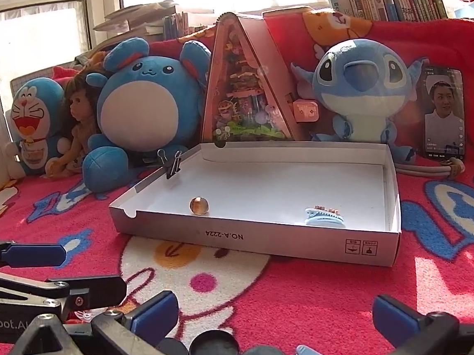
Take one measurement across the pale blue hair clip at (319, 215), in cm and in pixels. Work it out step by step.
Actual span ≈ 3.6 cm
Edges: (306, 215), (342, 217)
Span in the image = √((342 - 306)² + (217 - 215)²) = 36 px
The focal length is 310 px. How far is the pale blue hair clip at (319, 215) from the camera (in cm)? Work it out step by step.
Distance = focal length · actual span / span in the image = 310 · 3.6 / 36 = 31.0 cm
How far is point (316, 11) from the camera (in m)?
0.46
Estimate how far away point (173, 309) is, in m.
0.12
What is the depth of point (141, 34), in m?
0.51
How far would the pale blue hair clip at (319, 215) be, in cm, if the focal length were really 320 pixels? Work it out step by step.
Distance = focal length · actual span / span in the image = 320 · 3.6 / 36 = 32.0 cm
